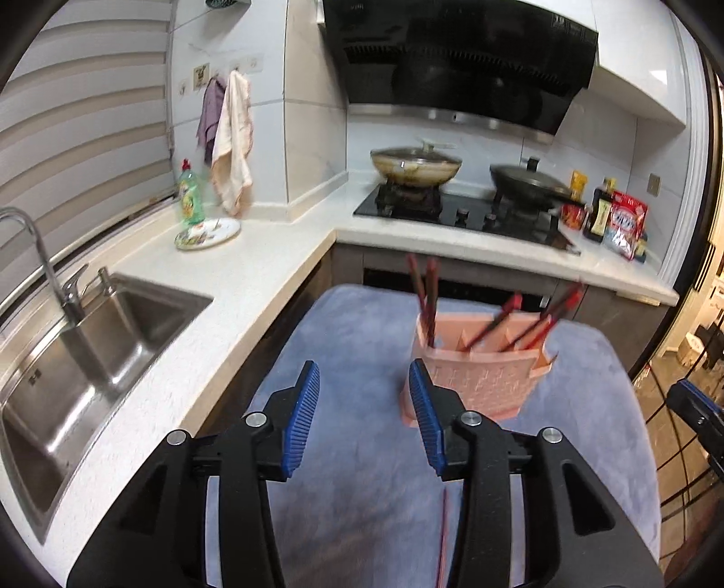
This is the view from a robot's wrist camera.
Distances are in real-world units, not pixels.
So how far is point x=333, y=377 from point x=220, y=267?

approximately 35.7 cm

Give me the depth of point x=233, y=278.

approximately 52.0 cm

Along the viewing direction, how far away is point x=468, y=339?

approximately 32.4 cm

